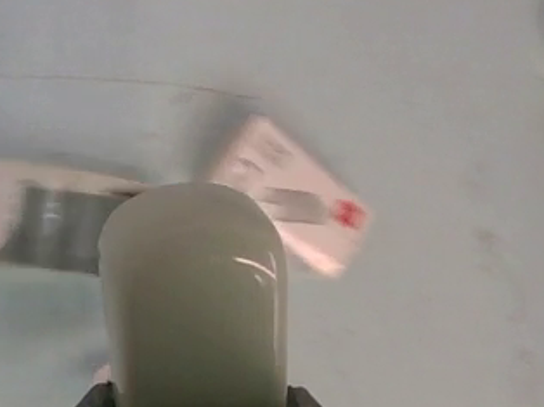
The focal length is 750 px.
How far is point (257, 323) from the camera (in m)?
0.119
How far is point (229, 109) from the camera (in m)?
0.265
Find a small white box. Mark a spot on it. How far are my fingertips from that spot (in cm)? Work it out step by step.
Where the fingertips would meet: at (202, 402), depth ≈ 14.9 cm
Small white box: at (269, 170), depth ≈ 25.0 cm
Forward = object depth − fingertip depth = 25.0 − 14.9 = 10.1 cm
Right of the fingertips ≈ 2.1 cm
Down from the fingertips ≈ -6.5 cm
Straight-line distance = √(forward² + right² + down²) = √(10.1² + 2.1² + (-6.5)²) = 12.2 cm
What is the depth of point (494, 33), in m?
0.309
